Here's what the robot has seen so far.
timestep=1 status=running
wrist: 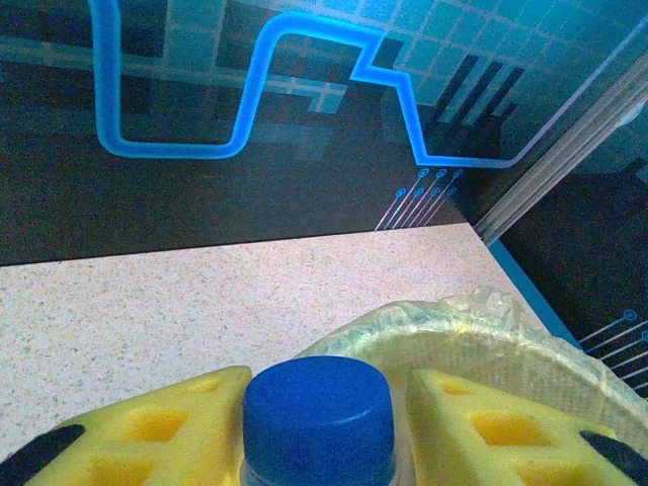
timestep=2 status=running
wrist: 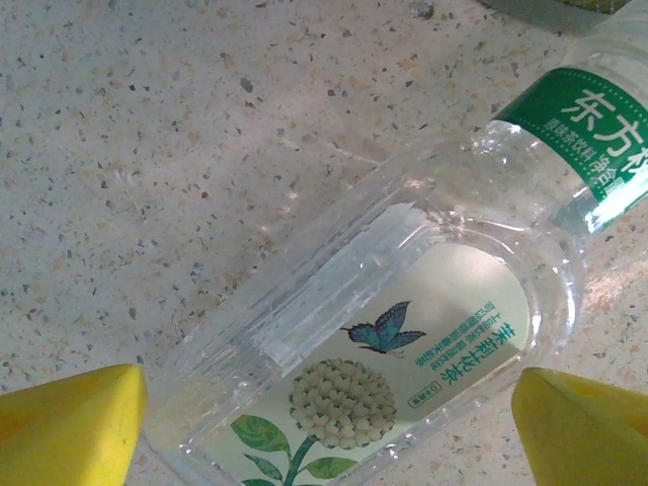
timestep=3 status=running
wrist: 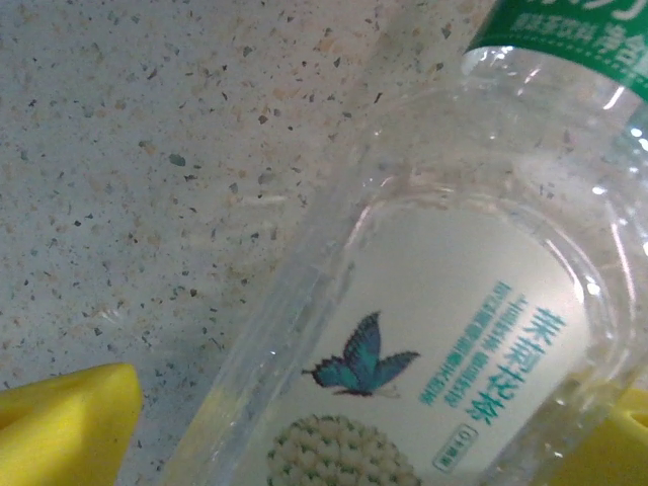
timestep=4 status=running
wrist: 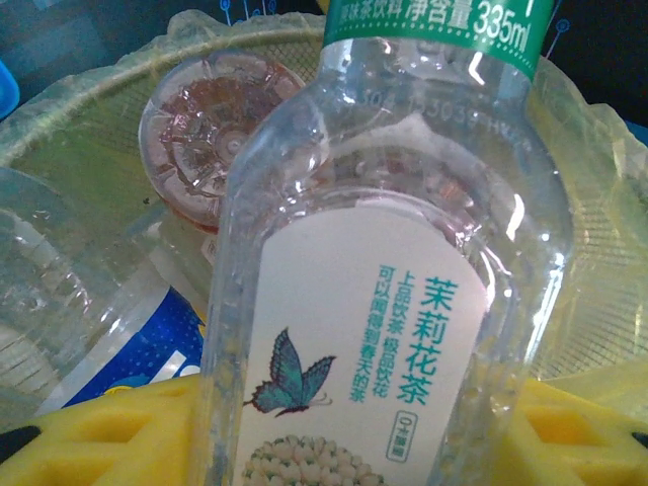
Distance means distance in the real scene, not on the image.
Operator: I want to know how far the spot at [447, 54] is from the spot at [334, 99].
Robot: 2.0 centimeters.
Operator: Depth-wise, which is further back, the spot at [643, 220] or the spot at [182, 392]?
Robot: The spot at [643, 220].
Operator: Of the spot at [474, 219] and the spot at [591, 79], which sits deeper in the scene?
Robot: The spot at [591, 79].
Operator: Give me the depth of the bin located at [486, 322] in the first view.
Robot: 18.2 centimeters.
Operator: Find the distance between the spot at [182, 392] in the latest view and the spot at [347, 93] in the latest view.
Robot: 6.3 centimeters.
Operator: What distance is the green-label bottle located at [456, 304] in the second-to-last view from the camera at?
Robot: 5.4 centimeters.
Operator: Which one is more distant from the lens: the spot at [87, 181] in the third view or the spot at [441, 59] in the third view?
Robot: The spot at [87, 181] in the third view.
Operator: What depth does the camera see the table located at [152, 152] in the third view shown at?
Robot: 12.0 centimeters.
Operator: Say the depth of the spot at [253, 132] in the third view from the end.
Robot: 13.7 centimeters.
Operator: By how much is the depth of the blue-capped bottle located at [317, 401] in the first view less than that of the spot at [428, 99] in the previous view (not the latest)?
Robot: 3.0 centimeters.
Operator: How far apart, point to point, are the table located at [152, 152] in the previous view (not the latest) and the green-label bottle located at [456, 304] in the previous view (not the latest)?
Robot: 10.4 centimeters.
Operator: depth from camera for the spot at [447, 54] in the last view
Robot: 6.4 centimeters.
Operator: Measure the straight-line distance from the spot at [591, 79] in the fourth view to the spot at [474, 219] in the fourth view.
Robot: 69.0 centimeters.
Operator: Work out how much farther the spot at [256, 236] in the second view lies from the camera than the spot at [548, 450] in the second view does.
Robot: 6.2 centimeters.
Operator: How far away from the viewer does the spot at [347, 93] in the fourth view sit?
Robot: 6.8 centimeters.
